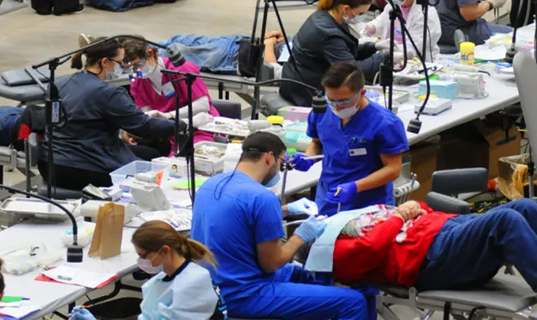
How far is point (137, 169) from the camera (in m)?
10.878
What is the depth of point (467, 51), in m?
14.505
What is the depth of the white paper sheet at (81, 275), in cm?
844.3
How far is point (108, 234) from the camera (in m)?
8.871
